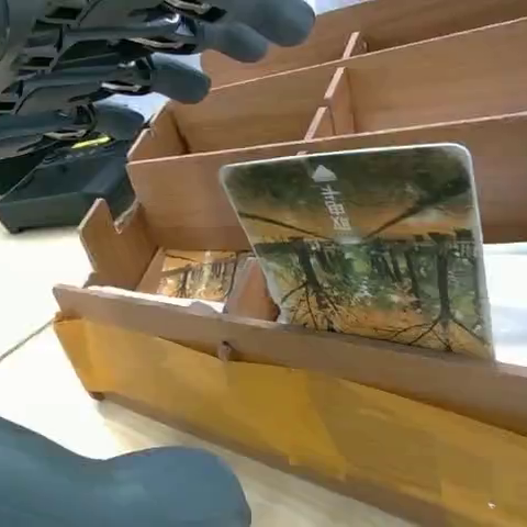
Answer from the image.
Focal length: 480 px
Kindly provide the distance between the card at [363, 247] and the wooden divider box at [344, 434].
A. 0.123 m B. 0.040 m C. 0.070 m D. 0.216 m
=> C
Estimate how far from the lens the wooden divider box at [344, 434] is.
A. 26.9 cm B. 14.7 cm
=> B
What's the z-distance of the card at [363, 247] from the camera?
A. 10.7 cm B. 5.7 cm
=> A
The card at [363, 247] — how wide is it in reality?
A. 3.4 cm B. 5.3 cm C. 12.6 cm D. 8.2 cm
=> B
